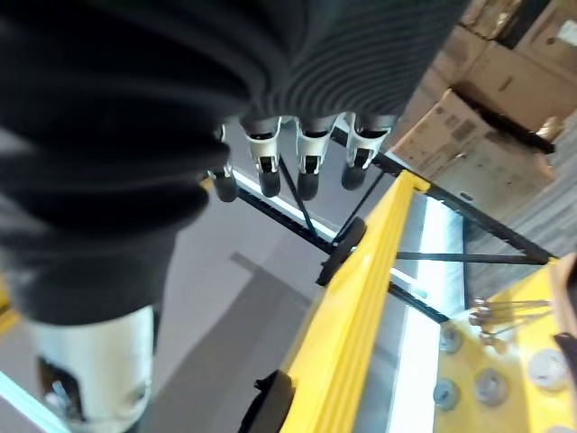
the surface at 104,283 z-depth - 7.0 cm
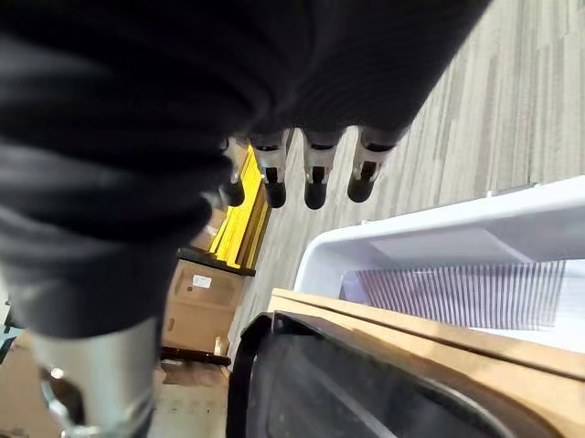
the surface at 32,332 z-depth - 9.4 cm
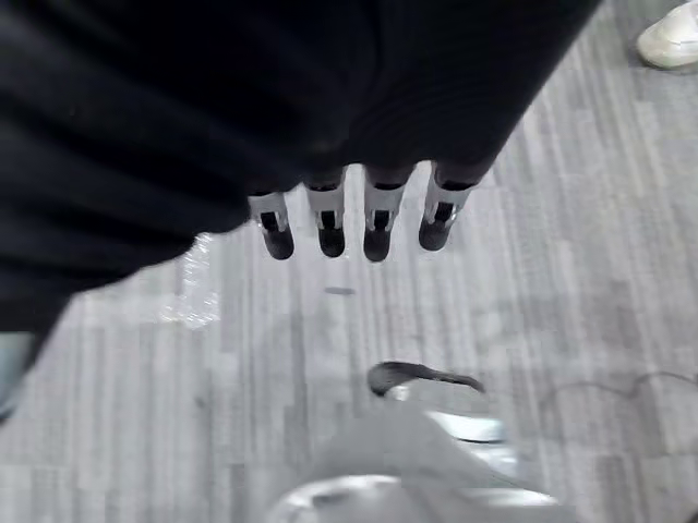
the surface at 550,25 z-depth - 6.1 cm
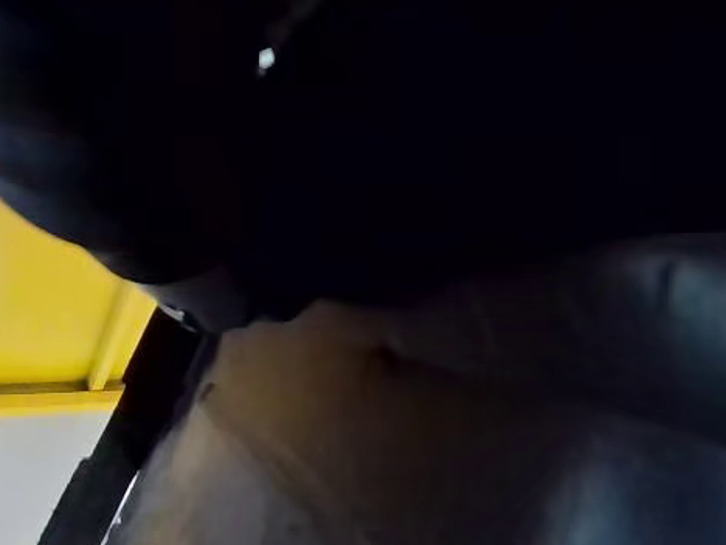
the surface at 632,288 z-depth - 11.4 cm
